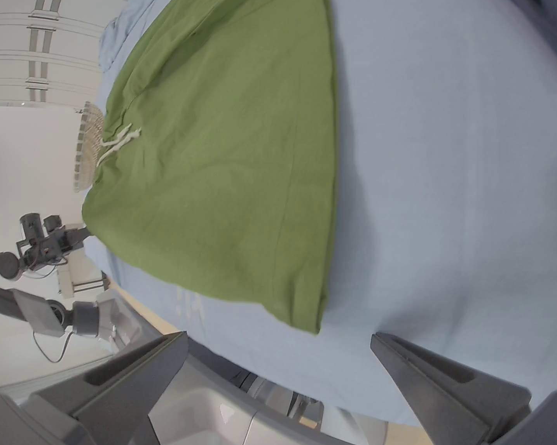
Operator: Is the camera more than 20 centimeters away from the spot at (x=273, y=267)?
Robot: no
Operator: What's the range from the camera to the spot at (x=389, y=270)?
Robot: 8.8 centimeters
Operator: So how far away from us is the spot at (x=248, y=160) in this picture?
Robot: 12.4 centimeters
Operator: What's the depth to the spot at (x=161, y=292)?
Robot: 21.3 centimeters
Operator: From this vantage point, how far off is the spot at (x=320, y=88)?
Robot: 9.5 centimeters
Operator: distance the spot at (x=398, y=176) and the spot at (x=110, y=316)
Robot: 54.4 centimeters
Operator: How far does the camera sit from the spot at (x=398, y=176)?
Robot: 8.3 centimeters
